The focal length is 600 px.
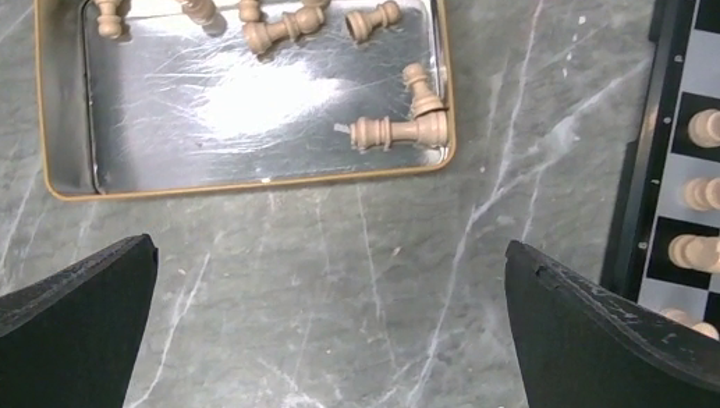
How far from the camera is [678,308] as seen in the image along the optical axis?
0.298 meters

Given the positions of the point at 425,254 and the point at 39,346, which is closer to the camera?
the point at 39,346

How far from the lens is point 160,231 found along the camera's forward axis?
0.324m

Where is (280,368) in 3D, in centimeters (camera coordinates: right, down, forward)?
(-4.2, 8.7, 32.2)

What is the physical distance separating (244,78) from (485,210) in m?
0.146

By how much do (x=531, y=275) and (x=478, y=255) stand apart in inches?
7.60

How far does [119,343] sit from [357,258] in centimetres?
20.0

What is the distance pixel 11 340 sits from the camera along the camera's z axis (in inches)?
3.42

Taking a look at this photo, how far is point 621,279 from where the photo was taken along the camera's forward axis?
300 millimetres

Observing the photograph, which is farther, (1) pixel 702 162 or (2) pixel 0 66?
(2) pixel 0 66

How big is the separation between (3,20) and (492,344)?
1.050ft

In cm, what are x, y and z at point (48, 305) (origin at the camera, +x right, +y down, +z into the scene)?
(-5.1, 1.7, 9.8)

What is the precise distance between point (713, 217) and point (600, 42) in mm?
105

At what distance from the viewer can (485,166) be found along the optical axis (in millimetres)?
317

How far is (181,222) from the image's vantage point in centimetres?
32.3

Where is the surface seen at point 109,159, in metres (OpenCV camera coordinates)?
(-0.135, -0.024, 0.321)

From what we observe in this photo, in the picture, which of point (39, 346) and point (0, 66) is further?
point (0, 66)

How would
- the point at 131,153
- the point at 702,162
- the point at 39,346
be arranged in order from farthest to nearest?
the point at 131,153
the point at 702,162
the point at 39,346

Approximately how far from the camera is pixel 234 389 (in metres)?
0.323

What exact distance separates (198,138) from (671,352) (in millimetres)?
276

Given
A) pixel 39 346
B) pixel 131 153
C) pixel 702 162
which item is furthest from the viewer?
pixel 131 153

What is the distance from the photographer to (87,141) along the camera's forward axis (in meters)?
0.318

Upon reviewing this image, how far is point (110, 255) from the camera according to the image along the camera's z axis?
4.95 inches
